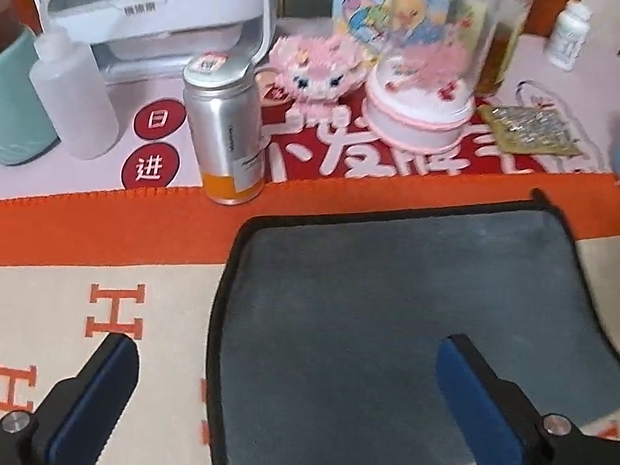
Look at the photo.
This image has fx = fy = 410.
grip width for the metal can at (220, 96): 5.0 centimeters
